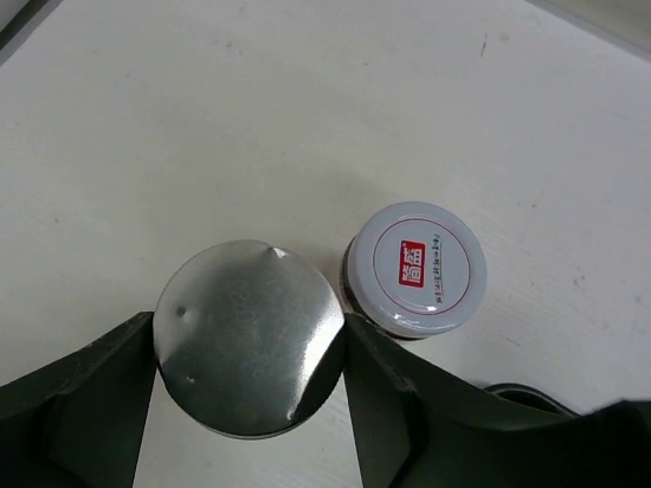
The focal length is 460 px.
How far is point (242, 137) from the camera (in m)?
0.320
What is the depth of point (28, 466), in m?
0.070
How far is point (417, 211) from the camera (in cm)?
21.0
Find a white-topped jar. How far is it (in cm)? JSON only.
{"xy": [412, 269], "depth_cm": 20.2}
